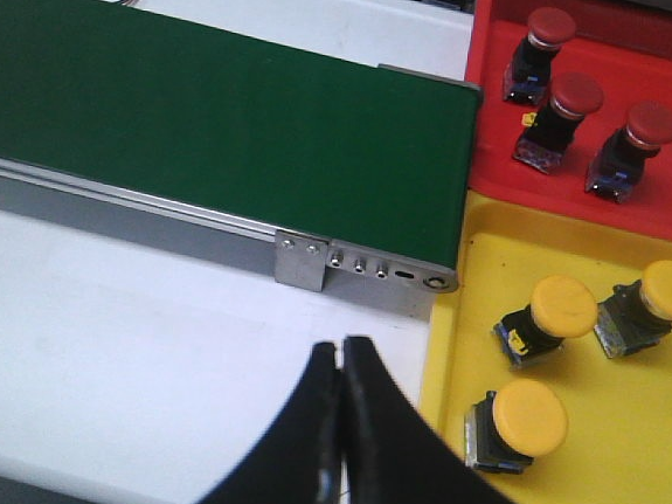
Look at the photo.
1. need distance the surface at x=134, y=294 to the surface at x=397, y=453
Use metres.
0.34 metres
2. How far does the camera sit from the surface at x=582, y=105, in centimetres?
The depth is 40 centimetres.
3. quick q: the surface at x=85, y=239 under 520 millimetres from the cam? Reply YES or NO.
YES
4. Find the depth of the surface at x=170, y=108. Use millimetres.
I'd estimate 377 millimetres.
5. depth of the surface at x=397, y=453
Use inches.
The camera is 3 inches from the surface at x=397, y=453.
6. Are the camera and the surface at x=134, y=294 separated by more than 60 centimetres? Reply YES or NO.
NO
